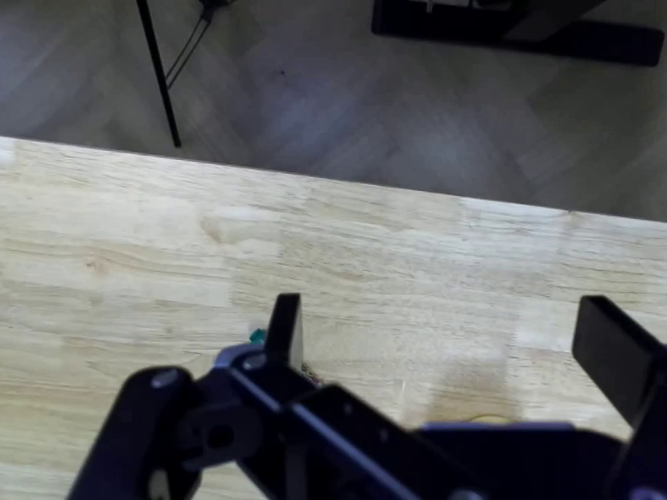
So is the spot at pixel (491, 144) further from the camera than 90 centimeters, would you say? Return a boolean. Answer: True
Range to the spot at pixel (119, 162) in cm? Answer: 48.7 centimeters
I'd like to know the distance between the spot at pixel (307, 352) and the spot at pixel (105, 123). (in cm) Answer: 92.5 centimeters
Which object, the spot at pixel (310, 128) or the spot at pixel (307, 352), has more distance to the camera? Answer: The spot at pixel (310, 128)
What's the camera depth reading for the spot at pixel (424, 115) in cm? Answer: 113.2 centimeters
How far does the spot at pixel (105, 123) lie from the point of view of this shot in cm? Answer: 118.4 centimeters
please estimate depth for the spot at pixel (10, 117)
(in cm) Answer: 119.6 centimeters
